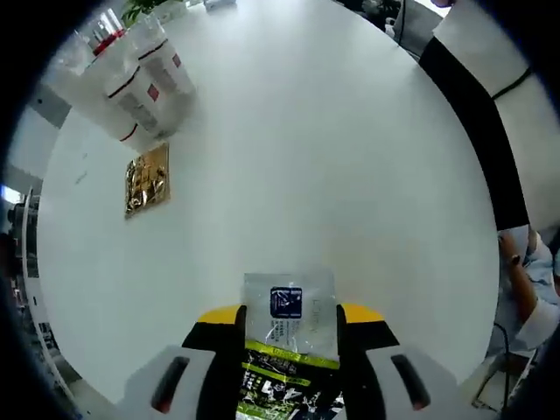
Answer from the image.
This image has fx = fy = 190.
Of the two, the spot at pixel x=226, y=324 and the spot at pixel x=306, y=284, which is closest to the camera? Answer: spot at pixel x=226, y=324
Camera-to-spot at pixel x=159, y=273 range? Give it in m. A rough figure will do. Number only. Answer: 0.12
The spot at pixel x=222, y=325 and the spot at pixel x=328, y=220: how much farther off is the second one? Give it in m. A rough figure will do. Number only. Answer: 0.05
